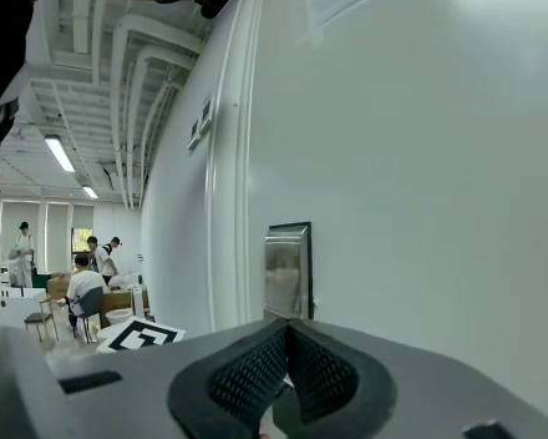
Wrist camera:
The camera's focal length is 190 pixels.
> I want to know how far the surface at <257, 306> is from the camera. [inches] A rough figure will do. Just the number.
10
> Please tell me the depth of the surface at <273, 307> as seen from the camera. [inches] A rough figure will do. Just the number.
8
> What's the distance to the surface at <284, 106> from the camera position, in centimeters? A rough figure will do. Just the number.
24
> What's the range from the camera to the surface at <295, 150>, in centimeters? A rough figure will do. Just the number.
22
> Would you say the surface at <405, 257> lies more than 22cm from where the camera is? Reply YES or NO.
NO.
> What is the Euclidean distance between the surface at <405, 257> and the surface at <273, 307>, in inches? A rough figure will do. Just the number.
6
